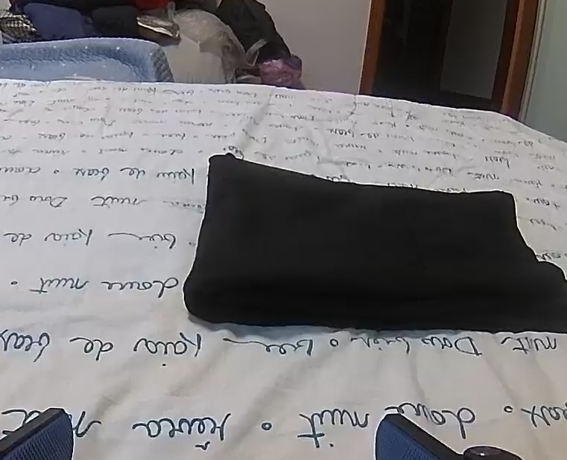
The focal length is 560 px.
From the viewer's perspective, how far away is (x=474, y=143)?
75.9 cm

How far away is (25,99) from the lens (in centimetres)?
76.8

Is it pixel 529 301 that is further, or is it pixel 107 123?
pixel 107 123

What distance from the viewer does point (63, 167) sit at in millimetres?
503

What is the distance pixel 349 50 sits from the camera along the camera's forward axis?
271.7 centimetres

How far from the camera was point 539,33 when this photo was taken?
159.8cm

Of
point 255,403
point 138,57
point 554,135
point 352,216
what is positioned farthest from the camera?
point 554,135

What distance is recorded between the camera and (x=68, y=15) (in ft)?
6.160

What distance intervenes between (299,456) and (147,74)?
119.3cm

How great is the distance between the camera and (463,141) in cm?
75.3

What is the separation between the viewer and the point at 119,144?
57.5 cm

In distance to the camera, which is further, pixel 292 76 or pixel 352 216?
pixel 292 76

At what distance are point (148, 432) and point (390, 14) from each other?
396.7 cm

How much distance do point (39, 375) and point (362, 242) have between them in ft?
0.740

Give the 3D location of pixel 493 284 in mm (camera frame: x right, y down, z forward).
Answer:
(135, 32, 338)

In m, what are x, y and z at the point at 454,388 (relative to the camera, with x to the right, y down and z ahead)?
(0.089, 0.079, 0.268)

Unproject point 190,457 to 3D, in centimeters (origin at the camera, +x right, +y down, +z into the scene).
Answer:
(-3.7, 9.1, 20.8)

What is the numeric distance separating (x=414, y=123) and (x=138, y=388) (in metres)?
0.670

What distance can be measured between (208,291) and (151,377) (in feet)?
0.212

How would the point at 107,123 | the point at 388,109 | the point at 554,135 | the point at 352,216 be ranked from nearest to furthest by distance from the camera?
the point at 352,216
the point at 107,123
the point at 388,109
the point at 554,135

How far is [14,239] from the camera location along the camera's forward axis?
0.370 m

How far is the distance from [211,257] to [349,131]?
43.7 cm

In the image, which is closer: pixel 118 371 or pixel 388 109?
pixel 118 371
